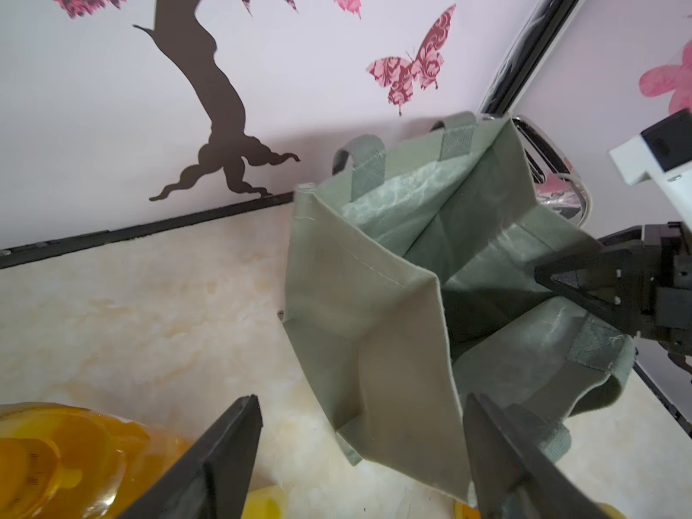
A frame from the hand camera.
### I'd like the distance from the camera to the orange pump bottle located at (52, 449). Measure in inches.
6.8 in.

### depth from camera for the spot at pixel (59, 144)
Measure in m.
0.368 m.

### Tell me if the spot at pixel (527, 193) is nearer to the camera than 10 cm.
No.

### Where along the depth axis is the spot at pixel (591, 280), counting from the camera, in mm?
240 mm.

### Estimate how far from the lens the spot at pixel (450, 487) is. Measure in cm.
15.6 cm.

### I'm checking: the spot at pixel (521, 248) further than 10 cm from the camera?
Yes.

